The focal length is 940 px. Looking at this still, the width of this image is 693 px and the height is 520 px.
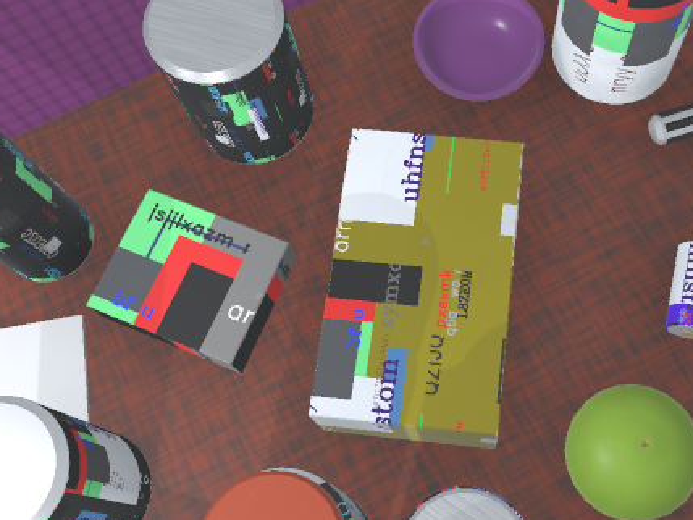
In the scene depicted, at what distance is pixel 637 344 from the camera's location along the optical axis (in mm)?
526

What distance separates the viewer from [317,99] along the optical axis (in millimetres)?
599

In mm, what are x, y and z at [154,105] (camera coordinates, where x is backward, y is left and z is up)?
(-610, 121, 98)

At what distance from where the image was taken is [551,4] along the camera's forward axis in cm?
60.1

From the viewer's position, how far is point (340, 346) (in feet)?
1.596

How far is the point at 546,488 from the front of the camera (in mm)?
508

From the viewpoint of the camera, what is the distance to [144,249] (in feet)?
1.805

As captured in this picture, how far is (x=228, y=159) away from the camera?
58.5cm

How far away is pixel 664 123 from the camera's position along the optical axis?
1.788 ft

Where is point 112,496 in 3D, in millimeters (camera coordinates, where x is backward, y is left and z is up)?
(-476, 113, -115)

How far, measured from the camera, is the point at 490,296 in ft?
1.591
